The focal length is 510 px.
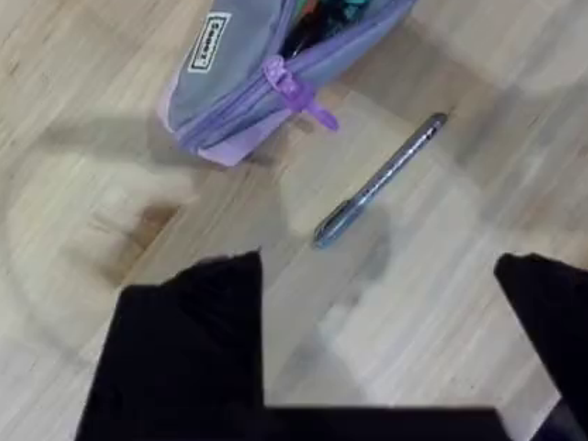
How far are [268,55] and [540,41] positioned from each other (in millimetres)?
265

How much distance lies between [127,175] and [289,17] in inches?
6.34

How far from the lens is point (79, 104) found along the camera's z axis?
1.158 ft

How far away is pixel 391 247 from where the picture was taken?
41.4 centimetres

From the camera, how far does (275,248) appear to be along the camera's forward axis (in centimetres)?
39.2

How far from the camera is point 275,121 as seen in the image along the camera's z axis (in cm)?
35.7

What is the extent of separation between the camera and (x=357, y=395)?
0.415 metres

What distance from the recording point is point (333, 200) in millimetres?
401

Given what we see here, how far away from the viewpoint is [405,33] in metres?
0.406

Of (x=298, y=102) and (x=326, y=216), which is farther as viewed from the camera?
(x=326, y=216)

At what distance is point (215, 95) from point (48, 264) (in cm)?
17.3

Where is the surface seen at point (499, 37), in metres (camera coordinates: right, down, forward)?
(0.165, -0.147, 0.425)

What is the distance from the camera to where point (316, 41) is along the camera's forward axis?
0.345 metres

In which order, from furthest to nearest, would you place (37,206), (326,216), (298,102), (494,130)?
(494,130) → (326,216) → (37,206) → (298,102)

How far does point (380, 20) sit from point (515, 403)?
0.339 m

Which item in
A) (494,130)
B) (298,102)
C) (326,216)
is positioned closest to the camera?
(298,102)

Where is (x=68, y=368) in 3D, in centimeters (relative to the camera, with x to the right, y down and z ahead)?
(-16.3, 10.7, 36.1)

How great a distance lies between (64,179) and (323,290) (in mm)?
209

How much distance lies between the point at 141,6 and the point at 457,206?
0.286 metres

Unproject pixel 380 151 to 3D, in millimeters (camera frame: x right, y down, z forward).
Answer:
(67, -54, 407)

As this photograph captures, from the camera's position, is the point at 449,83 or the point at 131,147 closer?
the point at 131,147

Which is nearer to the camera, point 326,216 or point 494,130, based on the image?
point 326,216

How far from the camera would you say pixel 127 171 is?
363mm
